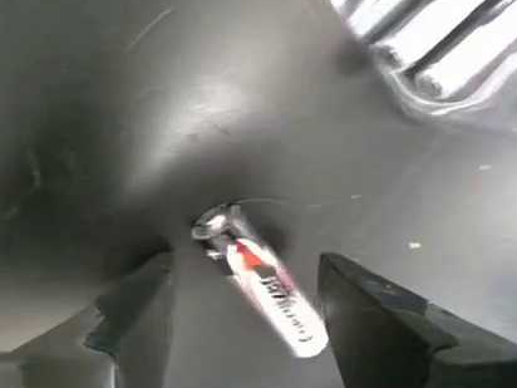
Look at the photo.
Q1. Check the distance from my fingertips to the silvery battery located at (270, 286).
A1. 1.4 centimeters

